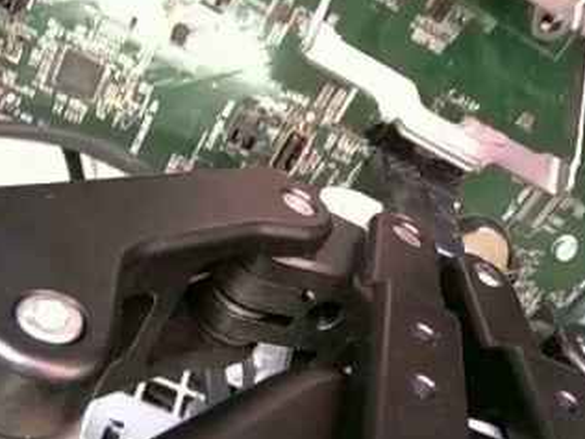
| measured depth of the spot at (132, 108) (centimeters) | 20.6 |
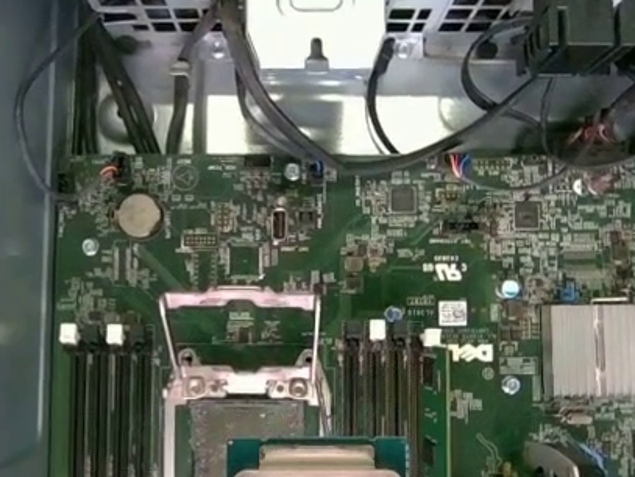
| measured depth of the motherboard located at (471, 231) (centimeters) | 29.1 |
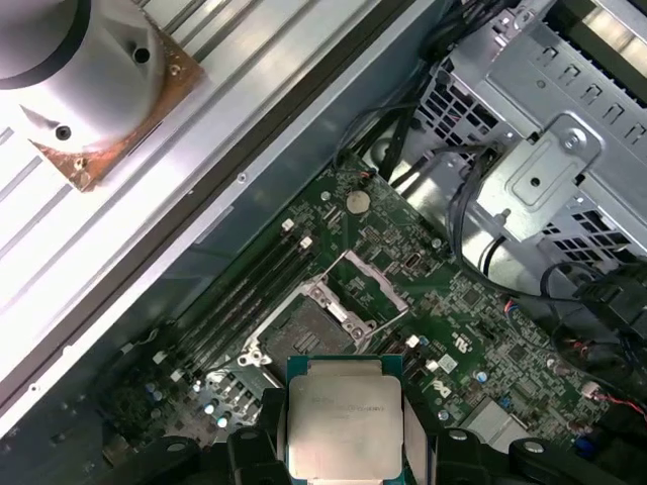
| measured depth of the spot at (188, 131) (centimeters) | 36.6 |
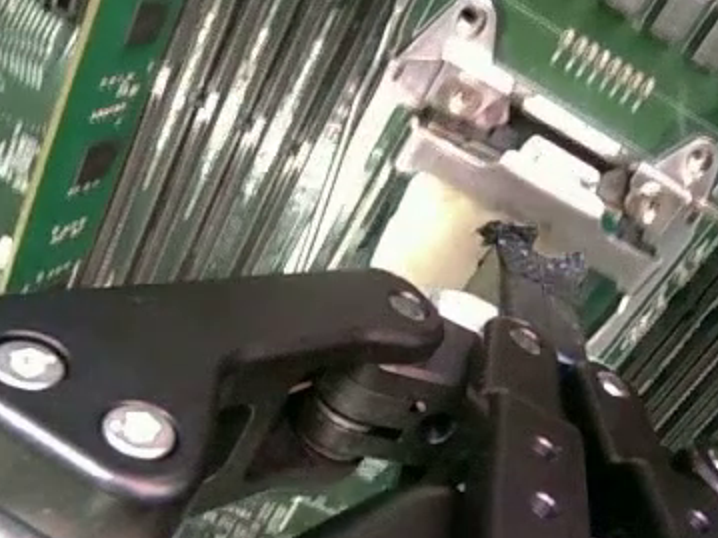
| measured depth of the spot at (367, 427) (centimeters) | 10.9 |
